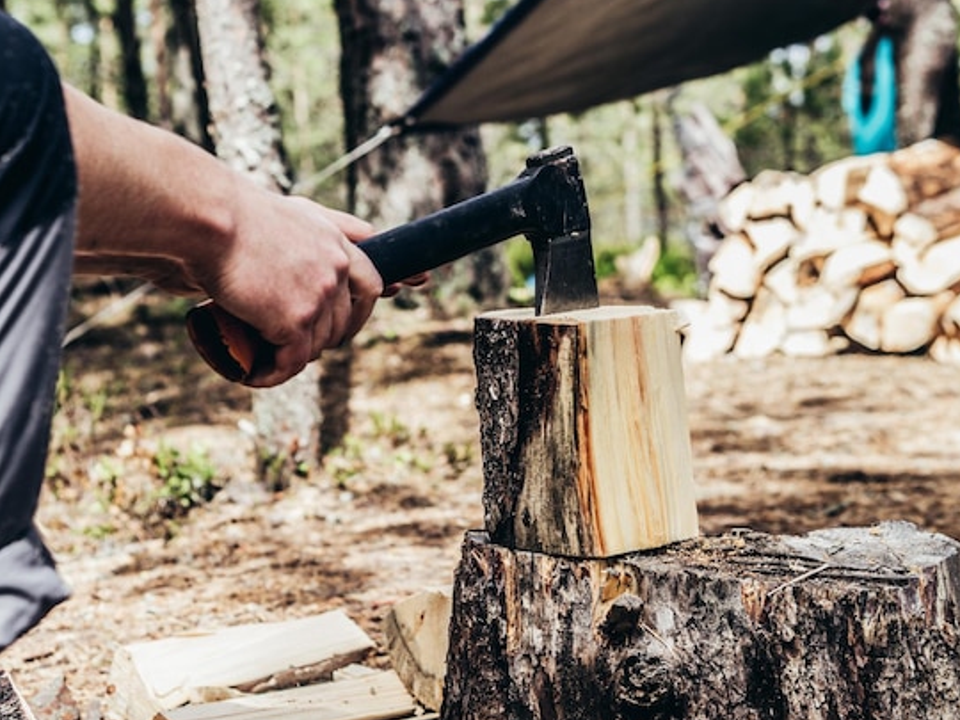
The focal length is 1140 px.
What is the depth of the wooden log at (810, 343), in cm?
650.4
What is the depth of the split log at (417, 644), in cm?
219.5
